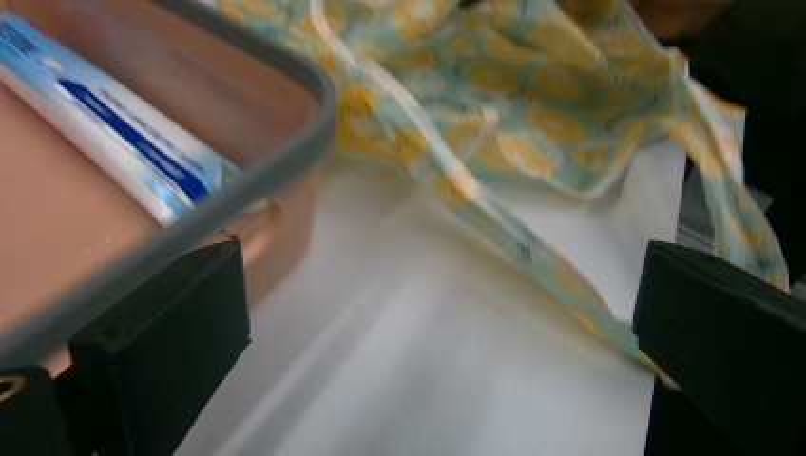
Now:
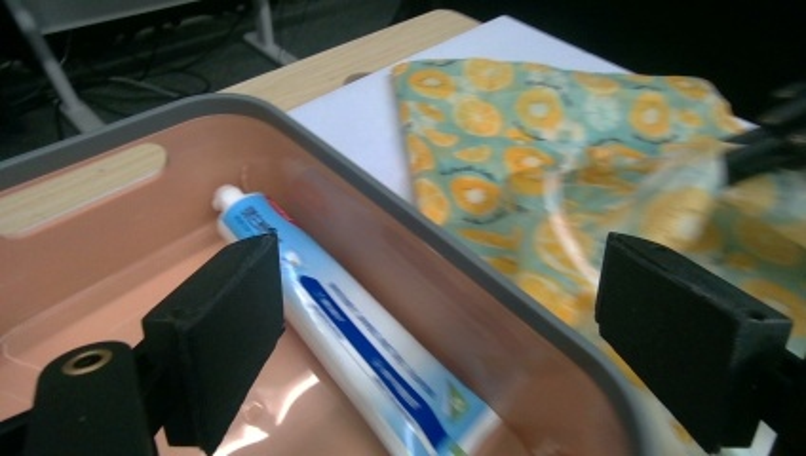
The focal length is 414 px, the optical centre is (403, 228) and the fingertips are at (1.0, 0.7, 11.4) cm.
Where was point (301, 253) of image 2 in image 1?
[64, 63]
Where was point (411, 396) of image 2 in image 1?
[177, 170]
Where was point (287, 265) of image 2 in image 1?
[45, 69]
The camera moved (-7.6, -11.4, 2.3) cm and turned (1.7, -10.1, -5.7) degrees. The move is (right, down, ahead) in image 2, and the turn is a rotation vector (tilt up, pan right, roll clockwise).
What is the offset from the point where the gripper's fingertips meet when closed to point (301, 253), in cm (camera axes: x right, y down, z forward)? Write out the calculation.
Same point in image 1: (64, 63)
Lens distortion: small
With the camera's turn undone = (64, 63) rotated by (-1.7, 10.1, 5.7) degrees = (189, 69)
Shift in y = 69 - 253 = -184 px
Pixels from centre = 69 - 228 = -159 px
Depth = (focal length · move down - pixels from centre · move ahead) / shift = (414 · (-11.4) - (-159) · 2.3) / (-184) = (-4719.6 - (-365.7)) / (-184) = -4353.9 / (-184) = 23.7 cm
Right of the camera = (x - centre x) · depth / focal length = (301 - 403) · 23.7 / 414 = -5.8 cm
Down from the camera = (y - centre y) · depth / focal length = (253 - 228) · 23.7 / 414 = 1.4 cm
Offset = (right, down, depth) - fingertips = (-5.8, 1.4, 23.7) - (1.0, 0.7, 11.4) = (-6.8, 0.7, 12.3) cm
Would the fingertips close on that exact spot? no
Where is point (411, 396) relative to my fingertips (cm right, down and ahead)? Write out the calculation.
Same point in image 1: (177, 170)
Lens distortion: small
With the camera's turn undone = (177, 170) rotated by (-1.7, 10.1, 5.7) degrees = (270, 169)
Shift in y = 169 - 396 = -227 px
Pixels from centre = 169 - 228 = -59 px
Depth = (focal length · move down - pixels from centre · move ahead) / shift = (414 · (-11.4) - (-59) · 2.3) / (-227) = (-4719.6 - (-135.7)) / (-227) = -4583.9 / (-227) = 20.2 cm
Right of the camera = (x - centre x) · depth / focal length = (411 - 403) · 20.2 / 414 = 0.4 cm
Down from the camera = (y - centre y) · depth / focal length = (396 - 228) · 20.2 / 414 = 8.2 cm
Offset = (right, down, depth) - fingertips = (0.4, 8.2, 20.2) - (1.0, 0.7, 11.4) = (-0.6, 7.5, 8.8) cm
Would the fingertips close on that exact spot? no
